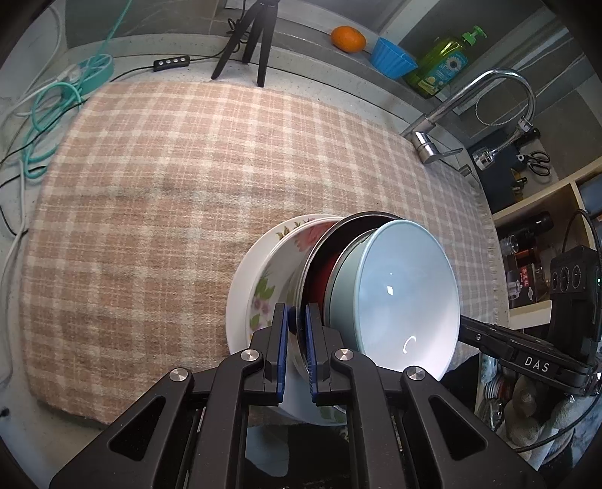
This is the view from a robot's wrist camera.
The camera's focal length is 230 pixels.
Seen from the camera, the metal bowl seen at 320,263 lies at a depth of 13.3 cm.
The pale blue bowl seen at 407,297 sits 14.7 cm from the camera.
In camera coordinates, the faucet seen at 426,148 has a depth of 38.5 cm.
